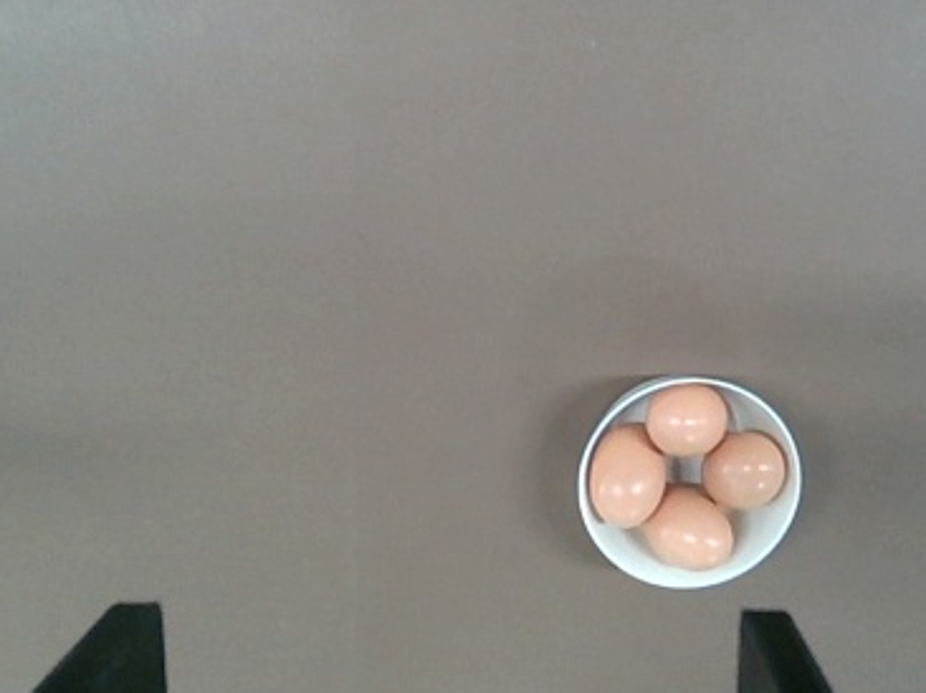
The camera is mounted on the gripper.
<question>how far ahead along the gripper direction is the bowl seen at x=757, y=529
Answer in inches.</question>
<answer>It's 14.3 in.</answer>
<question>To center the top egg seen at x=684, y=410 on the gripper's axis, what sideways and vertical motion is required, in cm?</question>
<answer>Shift 9.6 cm right and 5.0 cm down.</answer>
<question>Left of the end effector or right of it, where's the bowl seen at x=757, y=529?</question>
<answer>For the bowl seen at x=757, y=529, it's right.</answer>
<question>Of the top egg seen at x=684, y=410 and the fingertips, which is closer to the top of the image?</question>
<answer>The top egg seen at x=684, y=410 is closer to the top edge than the fingertips.</answer>
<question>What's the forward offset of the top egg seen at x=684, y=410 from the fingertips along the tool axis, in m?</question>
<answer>0.337 m along the approach axis.</answer>
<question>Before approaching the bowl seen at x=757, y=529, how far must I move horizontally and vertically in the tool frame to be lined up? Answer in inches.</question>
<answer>It's 5.6 in right and 4.9 in down.</answer>
